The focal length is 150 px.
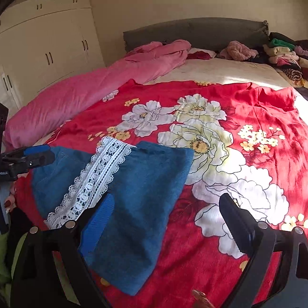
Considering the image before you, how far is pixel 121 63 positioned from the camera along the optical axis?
0.958m

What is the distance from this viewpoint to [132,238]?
0.522ft

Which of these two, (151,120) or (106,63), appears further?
(106,63)

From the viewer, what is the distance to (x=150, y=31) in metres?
1.573

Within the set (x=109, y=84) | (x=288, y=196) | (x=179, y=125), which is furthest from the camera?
(x=109, y=84)

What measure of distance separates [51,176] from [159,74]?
82.6cm

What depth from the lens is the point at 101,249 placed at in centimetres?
15.6

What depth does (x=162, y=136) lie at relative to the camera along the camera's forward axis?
303 millimetres

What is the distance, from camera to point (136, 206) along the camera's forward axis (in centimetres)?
18.5

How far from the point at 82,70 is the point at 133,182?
277.2 cm

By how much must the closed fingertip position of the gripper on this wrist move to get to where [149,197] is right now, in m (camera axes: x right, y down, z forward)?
(-0.019, 0.021, 0.062)

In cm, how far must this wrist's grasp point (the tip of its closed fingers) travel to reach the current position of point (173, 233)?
7.2

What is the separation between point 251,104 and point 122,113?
0.398 m

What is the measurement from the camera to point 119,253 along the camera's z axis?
149mm

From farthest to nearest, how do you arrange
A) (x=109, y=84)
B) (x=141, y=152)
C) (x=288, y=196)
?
(x=109, y=84) > (x=141, y=152) > (x=288, y=196)

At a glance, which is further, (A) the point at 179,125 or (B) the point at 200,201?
(A) the point at 179,125

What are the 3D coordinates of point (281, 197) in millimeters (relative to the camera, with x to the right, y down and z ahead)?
(181, 63, 142)

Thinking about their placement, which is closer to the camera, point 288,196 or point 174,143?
point 288,196

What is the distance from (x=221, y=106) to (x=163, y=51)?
3.813 feet

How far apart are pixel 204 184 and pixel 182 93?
32.8 centimetres

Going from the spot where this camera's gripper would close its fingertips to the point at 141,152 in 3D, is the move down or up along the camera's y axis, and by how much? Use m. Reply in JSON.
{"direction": "up", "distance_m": 0.041}

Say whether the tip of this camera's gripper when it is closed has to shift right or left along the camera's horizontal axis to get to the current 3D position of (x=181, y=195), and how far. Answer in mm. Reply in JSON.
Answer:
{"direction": "right", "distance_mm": 26}

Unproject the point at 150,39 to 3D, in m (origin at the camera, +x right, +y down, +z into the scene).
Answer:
(-0.088, -1.673, 1.642)

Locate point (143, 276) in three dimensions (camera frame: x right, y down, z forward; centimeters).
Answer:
(-1.6, 14.0, 12.3)

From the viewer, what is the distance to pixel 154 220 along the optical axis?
169 mm

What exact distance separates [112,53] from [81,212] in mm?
2943

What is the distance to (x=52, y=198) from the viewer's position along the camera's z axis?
0.217m
